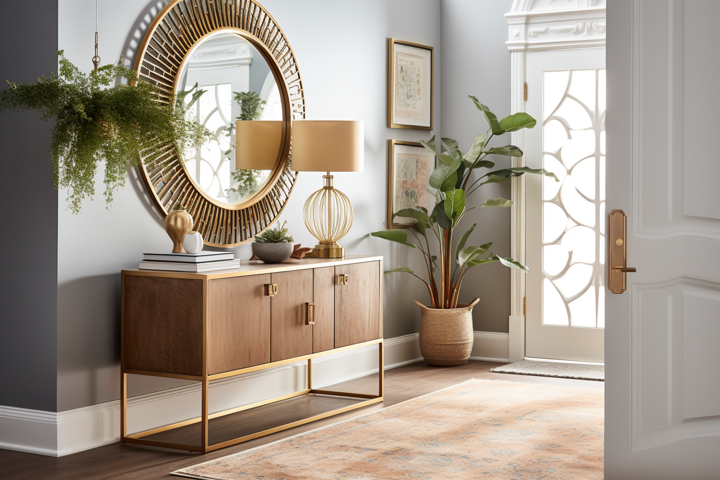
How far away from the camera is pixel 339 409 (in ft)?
13.7

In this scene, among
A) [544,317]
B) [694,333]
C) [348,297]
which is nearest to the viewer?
[694,333]

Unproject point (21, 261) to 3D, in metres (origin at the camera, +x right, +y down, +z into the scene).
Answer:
(-1.44, 0.09, 3.43)

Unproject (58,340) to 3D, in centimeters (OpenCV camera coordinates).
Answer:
(-125, 42, 334)

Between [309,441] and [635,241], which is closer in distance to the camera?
[635,241]

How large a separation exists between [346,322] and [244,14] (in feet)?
5.55

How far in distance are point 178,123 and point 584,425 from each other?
233 centimetres

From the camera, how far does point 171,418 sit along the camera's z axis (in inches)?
150

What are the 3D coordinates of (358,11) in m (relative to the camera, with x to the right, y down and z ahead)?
(-0.01, -1.47, 5.21)

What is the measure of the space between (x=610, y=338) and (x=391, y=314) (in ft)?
9.97

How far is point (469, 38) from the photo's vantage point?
5965 millimetres

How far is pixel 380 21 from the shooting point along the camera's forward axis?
214 inches

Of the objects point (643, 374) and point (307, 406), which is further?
point (307, 406)

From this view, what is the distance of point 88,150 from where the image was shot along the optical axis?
3.22m

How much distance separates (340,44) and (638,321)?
3.05 m

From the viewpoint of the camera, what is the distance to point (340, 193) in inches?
177

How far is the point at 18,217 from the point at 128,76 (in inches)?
30.2

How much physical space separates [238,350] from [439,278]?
2811mm

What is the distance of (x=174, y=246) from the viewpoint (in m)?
3.58

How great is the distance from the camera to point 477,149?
5.48 metres

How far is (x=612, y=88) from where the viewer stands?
2.60 m

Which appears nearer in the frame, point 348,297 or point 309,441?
point 309,441

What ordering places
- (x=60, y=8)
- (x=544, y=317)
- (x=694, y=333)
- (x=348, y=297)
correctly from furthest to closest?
(x=544, y=317) > (x=348, y=297) > (x=60, y=8) > (x=694, y=333)
